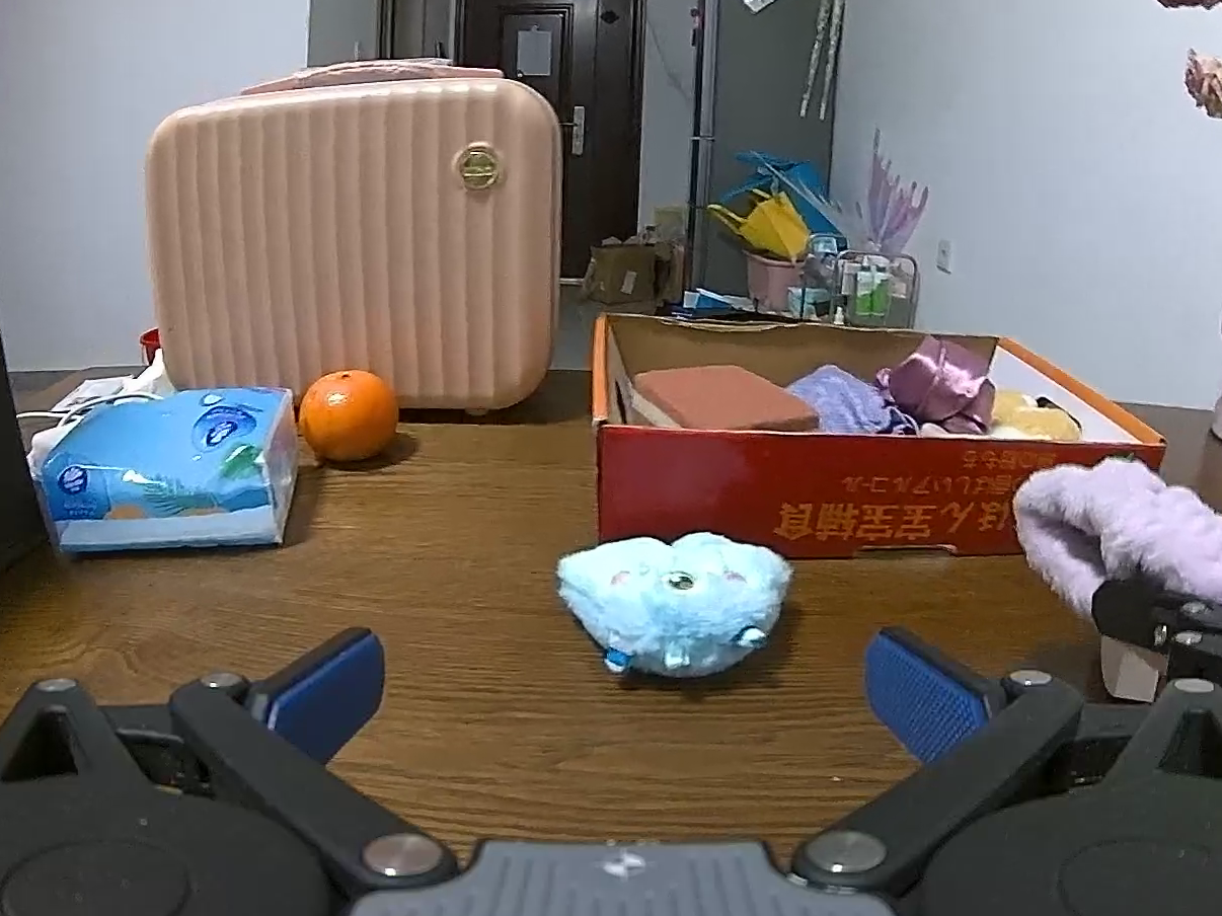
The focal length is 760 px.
(1) Suppose the planner mirrors the frame horizontally. Which side, left or right, holds the pink case located at (329, 216)?
Solution: right
(2) Counting pixel columns from the left edge, does the tissue pack located at (188, 467) sit in a higher-numbered column than the light blue plush toy located at (695, 604)?
Solution: no
(3) If the tissue pack located at (188, 467) were pushed straight away from the light blue plush toy located at (695, 604), which way would it move from the camera's view, left or right?
Solution: left
